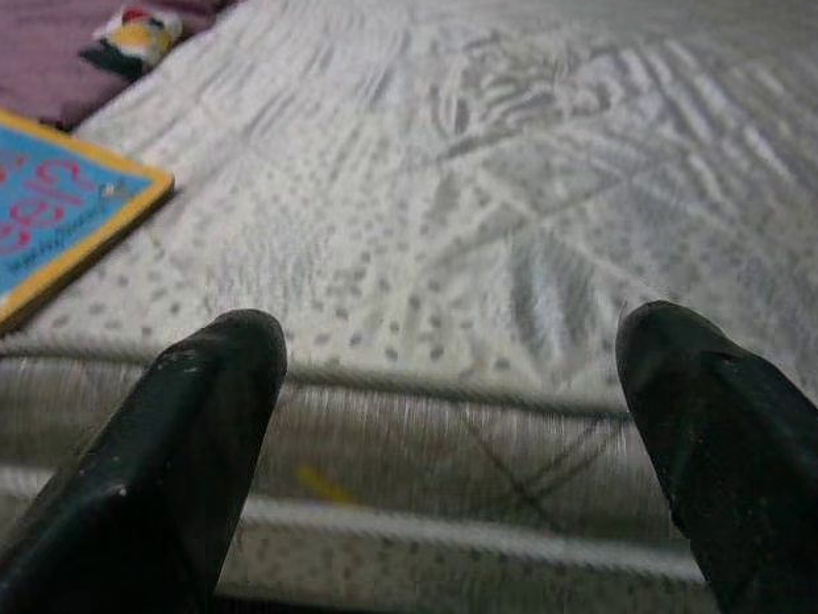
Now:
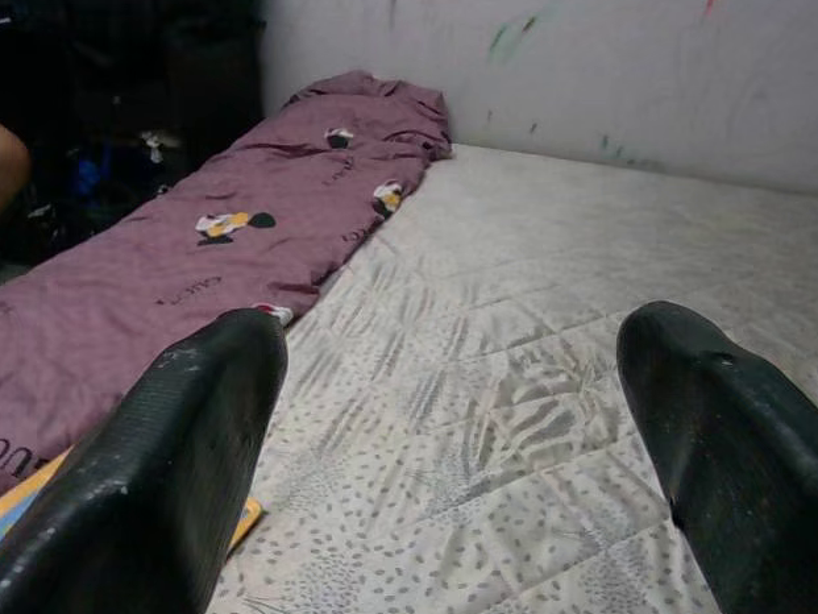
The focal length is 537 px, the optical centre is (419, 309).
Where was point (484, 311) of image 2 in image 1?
[427, 24]
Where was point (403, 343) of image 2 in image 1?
[334, 50]
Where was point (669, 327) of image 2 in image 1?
on the gripper
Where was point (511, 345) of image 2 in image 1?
[467, 46]
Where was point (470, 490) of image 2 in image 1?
[453, 149]
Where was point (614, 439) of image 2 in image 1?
[607, 107]
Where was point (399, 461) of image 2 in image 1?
[354, 134]
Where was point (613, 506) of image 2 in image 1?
[624, 149]
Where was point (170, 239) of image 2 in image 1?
out of view
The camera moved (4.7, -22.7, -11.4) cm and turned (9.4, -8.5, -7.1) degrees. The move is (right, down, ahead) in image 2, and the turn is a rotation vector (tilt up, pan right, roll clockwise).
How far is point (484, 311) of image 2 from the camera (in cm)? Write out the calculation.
Match in image 1: (427, 24)
Lens distortion: small
With the camera's turn undone = (427, 24) rotated by (-9.4, 8.5, 7.1) degrees = (532, 133)
Parallax in y = 133 − 311 = -178 px
Pixels from centre = 133 − 309 = -176 px
Depth = (focal length × move down − pixels from centre × move ahead) ÷ parallax = (537 × (-22.7) − (-176) × (-11.4)) ÷ (-178) = (-12189.9 − 2006.4) ÷ (-178) = -14196.3 ÷ (-178) = 79.8 cm
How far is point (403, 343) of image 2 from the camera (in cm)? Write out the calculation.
Match in image 1: (334, 50)
Lens distortion: small
With the camera's turn undone = (334, 50) rotated by (-9.4, 8.5, 7.1) degrees = (442, 150)
Parallax in y = 150 − 343 = -193 px
Pixels from centre = 150 − 309 = -159 px
Depth = (focal length × move down − pixels from centre × move ahead) ÷ parallax = (537 × (-22.7) − (-159) × (-11.4)) ÷ (-193) = (-12189.9 − 1812.6) ÷ (-193) = -14002.5 ÷ (-193) = 72.6 cm
